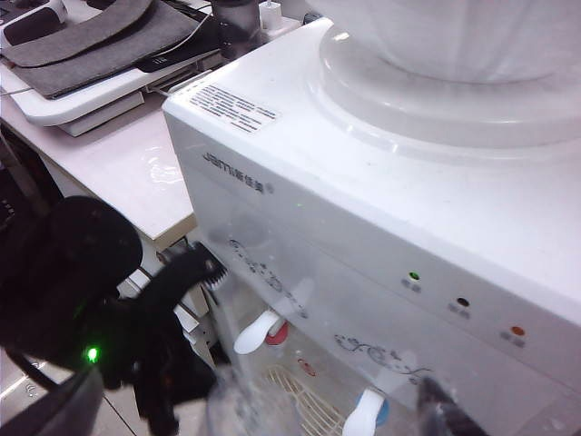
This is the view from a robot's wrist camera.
<question>Distance the end effector must still advance to draw level with the lever at (269, 322)?
[A] 8.9 centimetres
[B] 18.1 centimetres
[C] 4.4 centimetres
[D] 36.8 centimetres</question>
<answer>B</answer>
